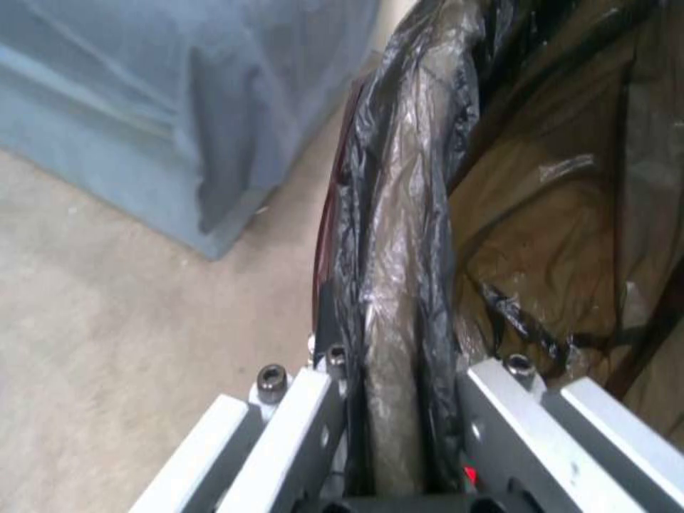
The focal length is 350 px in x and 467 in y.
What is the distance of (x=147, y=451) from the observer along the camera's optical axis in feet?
1.280

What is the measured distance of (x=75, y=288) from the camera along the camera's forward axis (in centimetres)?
48.5

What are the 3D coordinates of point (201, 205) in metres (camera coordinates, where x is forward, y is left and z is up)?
(0.402, 0.161, 0.049)

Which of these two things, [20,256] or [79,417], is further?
[20,256]

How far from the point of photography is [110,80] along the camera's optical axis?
14.18 inches

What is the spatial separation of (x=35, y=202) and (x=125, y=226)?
0.153m

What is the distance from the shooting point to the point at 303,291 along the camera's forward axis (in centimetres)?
55.3

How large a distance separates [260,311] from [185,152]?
0.216 m

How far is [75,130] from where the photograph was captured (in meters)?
0.485

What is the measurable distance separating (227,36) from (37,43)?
0.746ft

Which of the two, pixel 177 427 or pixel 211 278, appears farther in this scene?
pixel 211 278

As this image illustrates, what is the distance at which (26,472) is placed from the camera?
0.357 m

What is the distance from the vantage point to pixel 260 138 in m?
0.417

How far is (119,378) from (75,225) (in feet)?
0.800

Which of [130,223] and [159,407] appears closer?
[159,407]

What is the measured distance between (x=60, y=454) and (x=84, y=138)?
0.315m

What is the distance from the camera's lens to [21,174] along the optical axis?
0.591m

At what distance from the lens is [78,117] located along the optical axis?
18.29 inches

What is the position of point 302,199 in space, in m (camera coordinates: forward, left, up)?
(0.658, 0.072, 0.088)

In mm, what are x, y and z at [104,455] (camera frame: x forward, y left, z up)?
(375, 256, -157)

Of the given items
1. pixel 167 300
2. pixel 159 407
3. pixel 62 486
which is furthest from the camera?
pixel 167 300

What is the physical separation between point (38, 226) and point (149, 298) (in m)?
0.218

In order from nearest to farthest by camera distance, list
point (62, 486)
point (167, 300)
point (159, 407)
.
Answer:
1. point (62, 486)
2. point (159, 407)
3. point (167, 300)
